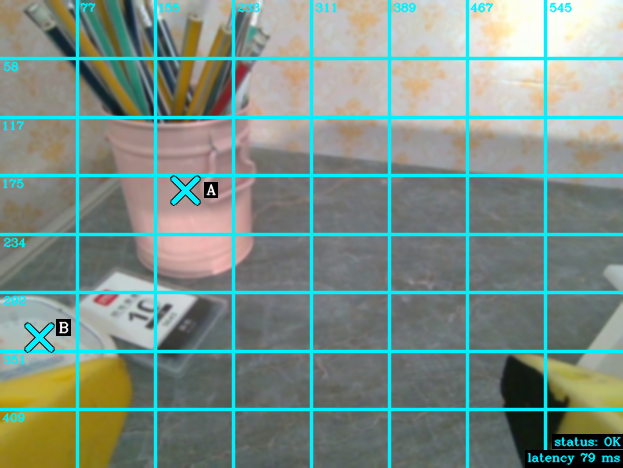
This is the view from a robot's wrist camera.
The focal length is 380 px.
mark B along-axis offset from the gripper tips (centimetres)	7.7
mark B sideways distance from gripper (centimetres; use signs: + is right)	-13.6
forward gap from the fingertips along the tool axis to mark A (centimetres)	15.5
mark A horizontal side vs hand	left
